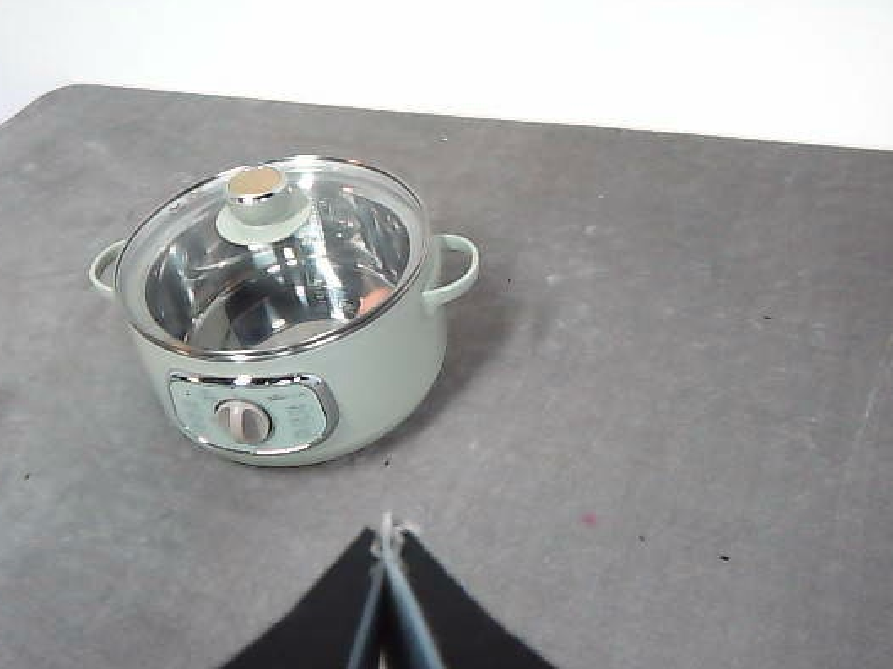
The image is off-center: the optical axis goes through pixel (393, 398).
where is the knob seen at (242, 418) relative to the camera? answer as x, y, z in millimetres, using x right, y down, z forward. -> (-105, 14, 527)
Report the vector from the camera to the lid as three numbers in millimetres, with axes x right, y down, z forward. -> (-82, -119, 662)
